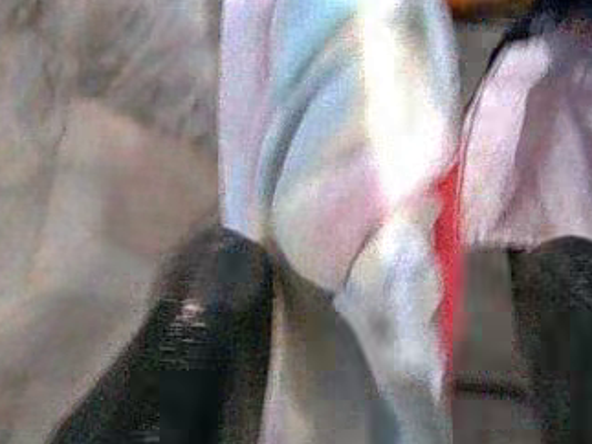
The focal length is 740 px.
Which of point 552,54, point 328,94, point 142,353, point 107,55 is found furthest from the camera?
point 107,55

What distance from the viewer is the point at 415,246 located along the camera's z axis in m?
0.085

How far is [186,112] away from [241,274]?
44.06 inches

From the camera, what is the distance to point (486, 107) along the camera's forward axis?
355 millimetres

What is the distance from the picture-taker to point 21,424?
855 mm

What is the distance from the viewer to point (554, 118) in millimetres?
315

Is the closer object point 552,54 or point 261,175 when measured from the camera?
point 261,175

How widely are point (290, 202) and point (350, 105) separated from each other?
0.015m

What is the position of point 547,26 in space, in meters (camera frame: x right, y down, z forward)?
(0.111, -0.086, 0.320)

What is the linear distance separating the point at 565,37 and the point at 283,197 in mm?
247

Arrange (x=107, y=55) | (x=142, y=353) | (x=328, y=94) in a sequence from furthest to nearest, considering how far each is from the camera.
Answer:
(x=107, y=55) → (x=328, y=94) → (x=142, y=353)

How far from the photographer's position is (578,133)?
30.1 cm

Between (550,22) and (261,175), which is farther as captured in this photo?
(550,22)

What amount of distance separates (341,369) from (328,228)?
0.017 metres

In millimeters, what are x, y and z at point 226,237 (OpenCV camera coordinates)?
(-8, 2, 87)

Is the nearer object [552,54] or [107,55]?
[552,54]

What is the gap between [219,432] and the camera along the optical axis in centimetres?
6.4

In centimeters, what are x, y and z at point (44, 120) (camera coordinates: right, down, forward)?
(-38.5, -15.6, 116.2)

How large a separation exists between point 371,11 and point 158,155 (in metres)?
1.037

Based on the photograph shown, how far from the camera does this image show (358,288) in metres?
0.086

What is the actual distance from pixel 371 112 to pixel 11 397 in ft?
2.885

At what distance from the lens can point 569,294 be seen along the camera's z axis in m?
0.079

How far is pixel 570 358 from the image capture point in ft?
0.252
